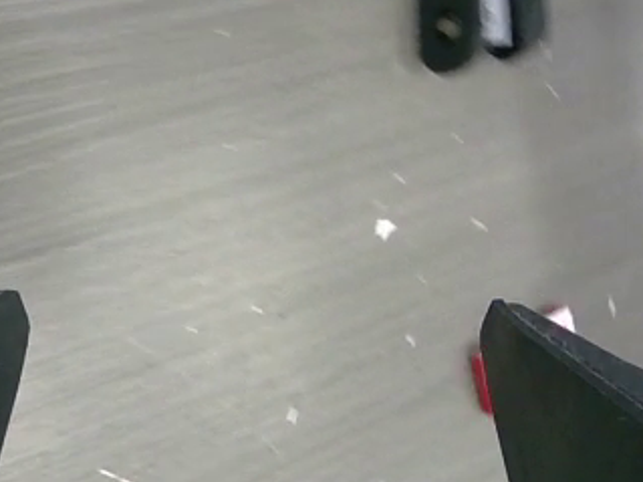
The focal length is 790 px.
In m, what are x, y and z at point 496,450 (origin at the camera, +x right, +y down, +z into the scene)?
(0.101, 0.122, 0.471)

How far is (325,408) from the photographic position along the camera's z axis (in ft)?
1.332

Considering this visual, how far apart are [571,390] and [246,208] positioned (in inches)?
10.87

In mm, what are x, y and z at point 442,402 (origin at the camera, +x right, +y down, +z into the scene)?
(66, 89, 447)

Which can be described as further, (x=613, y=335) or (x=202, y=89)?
(x=613, y=335)

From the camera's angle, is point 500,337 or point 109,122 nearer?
point 500,337

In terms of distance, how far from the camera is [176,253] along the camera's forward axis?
35.8 cm

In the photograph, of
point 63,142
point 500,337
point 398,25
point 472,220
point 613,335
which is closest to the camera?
point 500,337

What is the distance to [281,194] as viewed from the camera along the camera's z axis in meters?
0.384

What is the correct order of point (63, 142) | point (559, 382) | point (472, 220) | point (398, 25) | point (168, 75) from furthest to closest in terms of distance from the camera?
1. point (472, 220)
2. point (398, 25)
3. point (168, 75)
4. point (63, 142)
5. point (559, 382)

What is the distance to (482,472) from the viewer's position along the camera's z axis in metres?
0.466

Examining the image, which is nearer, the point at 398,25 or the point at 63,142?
the point at 63,142

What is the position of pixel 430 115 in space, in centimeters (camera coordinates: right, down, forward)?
(5.8, -6.7, 42.9)

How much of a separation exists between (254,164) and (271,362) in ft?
0.317

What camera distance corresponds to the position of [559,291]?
19.28 inches

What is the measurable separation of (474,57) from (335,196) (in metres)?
0.099

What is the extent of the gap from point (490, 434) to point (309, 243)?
168 millimetres

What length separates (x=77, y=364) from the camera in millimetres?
337

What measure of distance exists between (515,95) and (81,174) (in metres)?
0.255

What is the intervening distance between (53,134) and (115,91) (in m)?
0.033

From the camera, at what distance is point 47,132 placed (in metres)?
0.323

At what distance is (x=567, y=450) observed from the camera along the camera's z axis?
11.2 cm

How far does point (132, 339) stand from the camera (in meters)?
0.349
